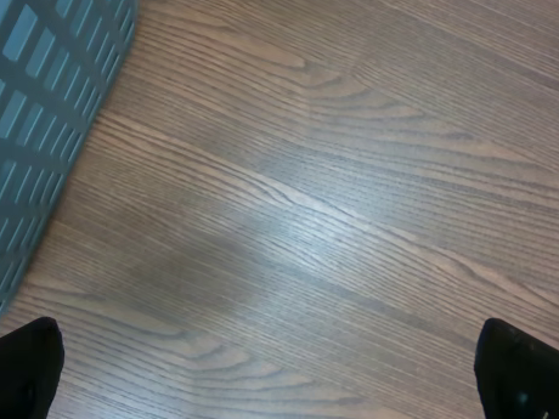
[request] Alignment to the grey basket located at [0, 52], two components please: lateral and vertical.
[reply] Left by 11.9 cm and up by 5.5 cm.
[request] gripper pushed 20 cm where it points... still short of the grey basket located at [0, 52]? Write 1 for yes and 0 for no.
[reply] 0
